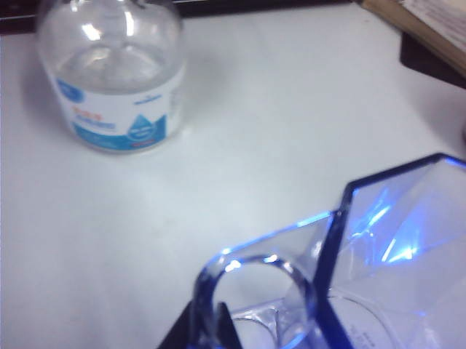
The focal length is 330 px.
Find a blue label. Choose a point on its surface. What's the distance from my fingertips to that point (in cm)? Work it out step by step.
Where the fingertips would meet: at (206, 307), depth ≈ 9.5 cm
Blue label: at (71, 92), depth ≈ 19.1 cm
Forward = object depth - fingertip depth = 19.1 - 9.5 = 9.6 cm
Right of the fingertips ≈ -8.7 cm
Down from the fingertips ≈ -8.5 cm
Distance = √(forward² + right² + down²) = √(9.6² + (-8.7)² + (-8.5)²) = 15.5 cm
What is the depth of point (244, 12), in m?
0.35
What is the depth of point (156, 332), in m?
0.19
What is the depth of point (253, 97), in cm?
29.2
